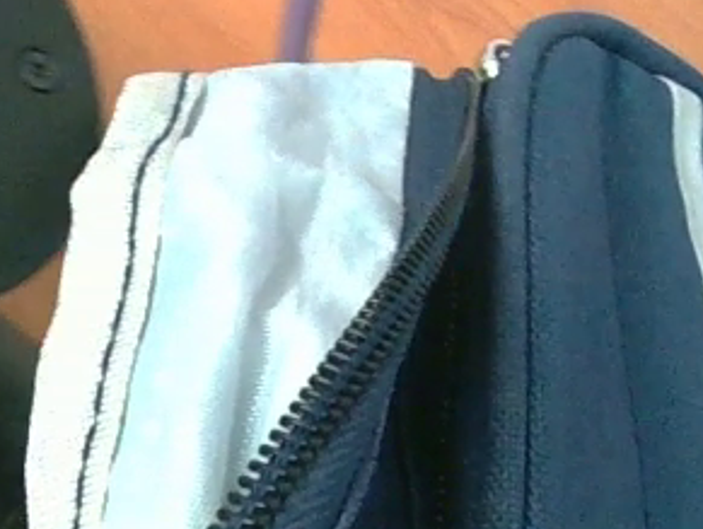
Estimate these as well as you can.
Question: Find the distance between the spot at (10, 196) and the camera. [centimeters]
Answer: About 11.9 cm from the camera.

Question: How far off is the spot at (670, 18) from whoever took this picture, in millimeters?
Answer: About 503 mm from the camera.

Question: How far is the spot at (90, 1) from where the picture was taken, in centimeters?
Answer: Depth: 42.4 cm.

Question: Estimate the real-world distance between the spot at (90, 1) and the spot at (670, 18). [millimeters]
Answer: 278 mm

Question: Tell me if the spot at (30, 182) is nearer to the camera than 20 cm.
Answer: Yep.

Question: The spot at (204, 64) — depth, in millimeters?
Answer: 420 mm or so.

